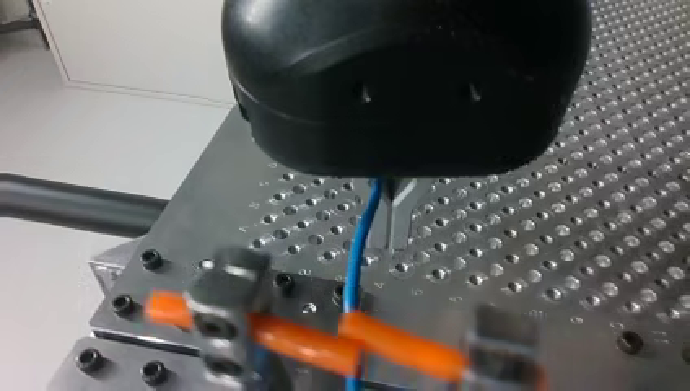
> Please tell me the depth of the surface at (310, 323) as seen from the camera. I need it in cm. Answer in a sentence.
The range from the camera to the surface at (310, 323) is 23.5 cm.
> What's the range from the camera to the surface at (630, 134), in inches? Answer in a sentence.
In this image, the depth of the surface at (630, 134) is roughly 14.6 in.
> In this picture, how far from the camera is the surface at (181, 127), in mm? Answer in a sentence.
The z-distance from the camera to the surface at (181, 127) is 1514 mm.
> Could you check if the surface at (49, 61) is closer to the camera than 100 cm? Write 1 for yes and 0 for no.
0
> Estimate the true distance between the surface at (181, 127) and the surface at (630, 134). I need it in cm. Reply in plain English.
Straight-line distance, the surface at (181, 127) to the surface at (630, 134): 136.4 cm.
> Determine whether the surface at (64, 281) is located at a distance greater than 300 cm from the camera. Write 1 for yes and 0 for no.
0
